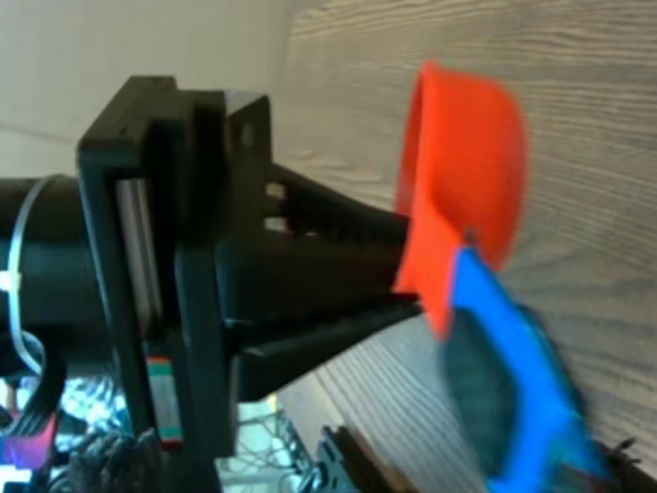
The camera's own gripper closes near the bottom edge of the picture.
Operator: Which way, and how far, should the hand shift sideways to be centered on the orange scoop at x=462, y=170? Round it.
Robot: right 2 cm
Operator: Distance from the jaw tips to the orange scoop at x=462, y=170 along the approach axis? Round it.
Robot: 7 cm
